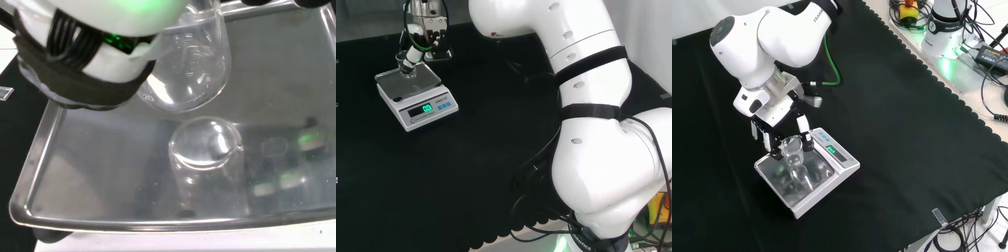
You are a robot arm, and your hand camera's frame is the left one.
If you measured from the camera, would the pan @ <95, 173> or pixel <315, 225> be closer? pixel <315, 225>
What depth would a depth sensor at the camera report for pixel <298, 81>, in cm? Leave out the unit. 18.8
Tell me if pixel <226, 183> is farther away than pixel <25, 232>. no
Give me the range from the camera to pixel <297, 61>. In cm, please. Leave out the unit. 19.6
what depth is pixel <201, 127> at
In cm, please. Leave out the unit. 18.7
